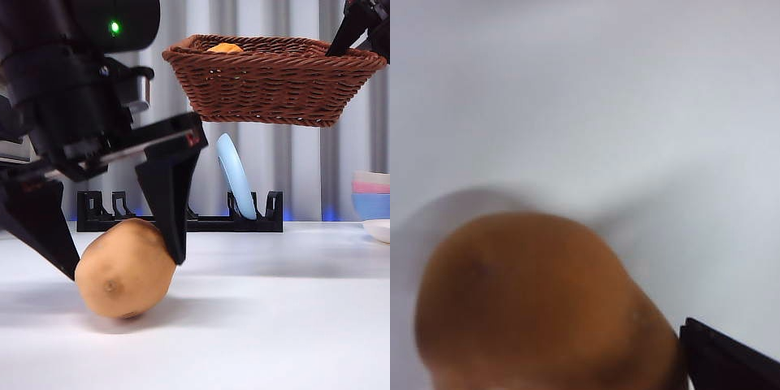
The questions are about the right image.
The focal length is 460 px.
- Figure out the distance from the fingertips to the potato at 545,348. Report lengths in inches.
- Around 1.3 in, I'd say.
